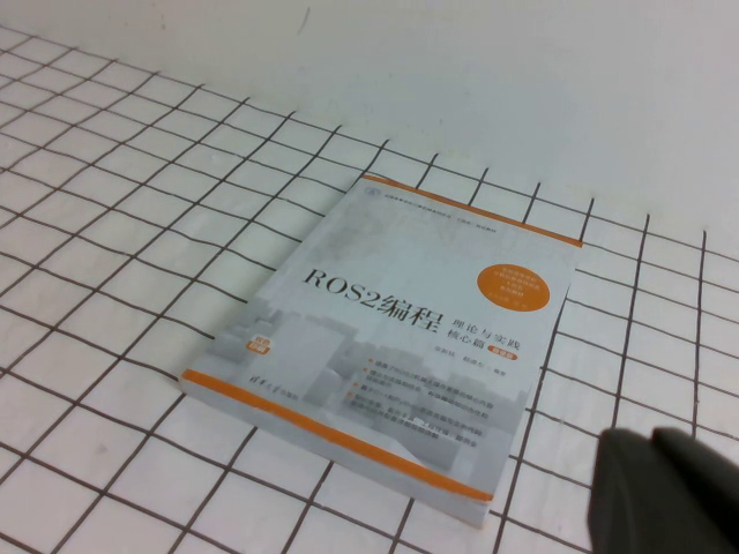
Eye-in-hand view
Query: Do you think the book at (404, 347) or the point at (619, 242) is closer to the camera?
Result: It's the book at (404, 347).
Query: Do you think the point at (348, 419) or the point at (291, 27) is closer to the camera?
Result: It's the point at (348, 419).
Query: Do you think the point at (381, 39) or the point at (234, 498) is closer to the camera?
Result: It's the point at (234, 498).
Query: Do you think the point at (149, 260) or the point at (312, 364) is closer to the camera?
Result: It's the point at (312, 364).
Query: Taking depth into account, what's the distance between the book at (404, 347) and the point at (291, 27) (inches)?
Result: That's roughly 13.7 inches.
